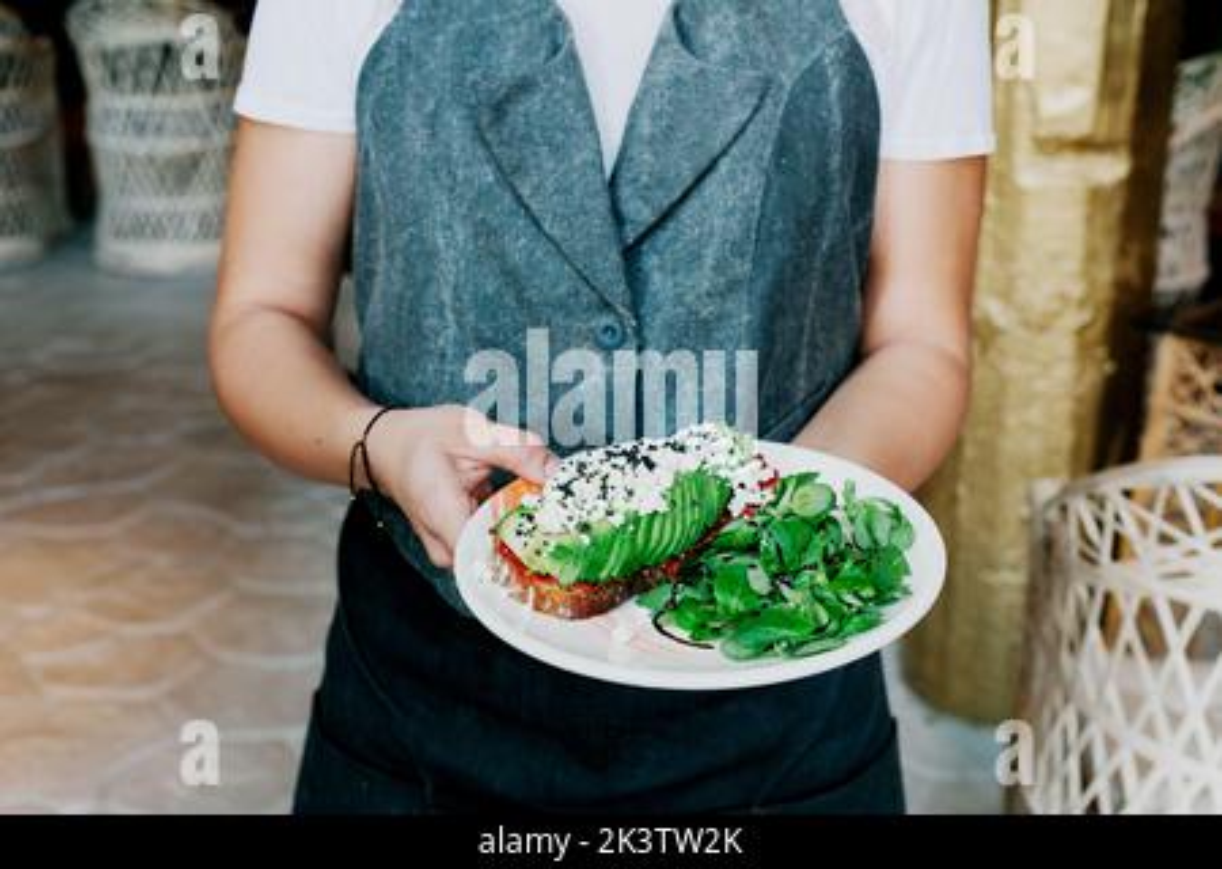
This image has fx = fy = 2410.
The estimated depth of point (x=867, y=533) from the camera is 1.38 metres.
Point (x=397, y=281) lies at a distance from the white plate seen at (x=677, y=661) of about 0.31 metres.
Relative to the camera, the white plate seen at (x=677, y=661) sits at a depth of 1.31 metres.
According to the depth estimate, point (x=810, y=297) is 1.49 metres from the camera.
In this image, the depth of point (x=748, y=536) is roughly 1.45 metres.
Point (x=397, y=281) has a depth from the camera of 1.46 metres.
